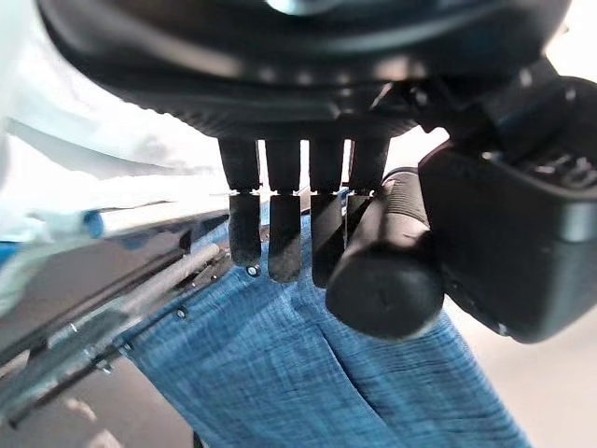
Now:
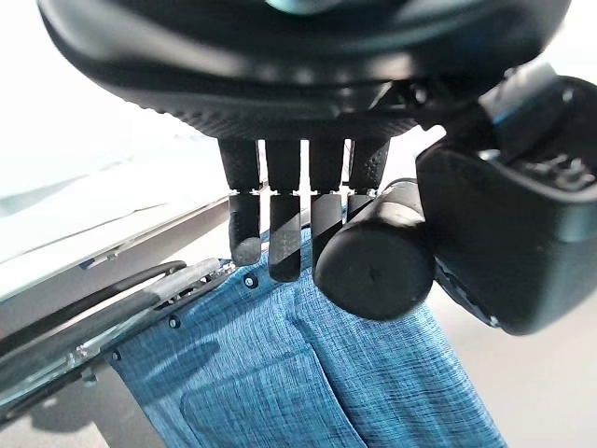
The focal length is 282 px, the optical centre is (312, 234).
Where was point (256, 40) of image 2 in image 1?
on the gripper
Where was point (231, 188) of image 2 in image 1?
on the gripper
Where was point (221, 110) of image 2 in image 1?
on the gripper
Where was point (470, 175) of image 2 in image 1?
on the gripper
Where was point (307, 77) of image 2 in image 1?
on the gripper
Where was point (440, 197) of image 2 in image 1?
on the gripper
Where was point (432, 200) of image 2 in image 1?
on the gripper
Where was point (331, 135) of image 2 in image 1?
on the gripper
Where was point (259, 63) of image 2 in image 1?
on the gripper
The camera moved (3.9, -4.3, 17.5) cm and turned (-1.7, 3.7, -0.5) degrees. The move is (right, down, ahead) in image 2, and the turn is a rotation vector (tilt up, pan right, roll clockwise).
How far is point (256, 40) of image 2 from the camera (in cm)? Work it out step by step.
Match in image 1: it moves with the camera, so can't triangulate
Depth by eye ≈ 4.4 cm
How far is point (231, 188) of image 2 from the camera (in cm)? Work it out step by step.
Match in image 1: it moves with the camera, so can't triangulate
Depth by eye ≈ 12.8 cm
